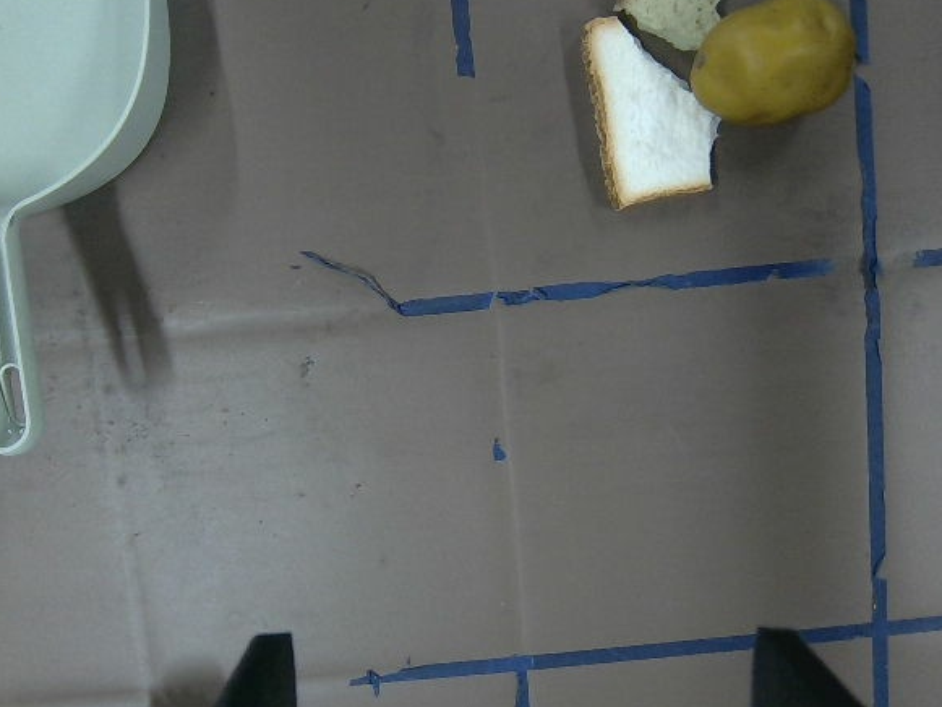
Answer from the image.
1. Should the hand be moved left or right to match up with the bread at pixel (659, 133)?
right
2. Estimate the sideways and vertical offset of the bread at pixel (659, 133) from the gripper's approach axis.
0.100 meters right, 0.168 meters up
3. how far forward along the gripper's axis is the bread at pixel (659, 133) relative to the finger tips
0.302 meters
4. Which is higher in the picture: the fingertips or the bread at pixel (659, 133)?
the bread at pixel (659, 133)
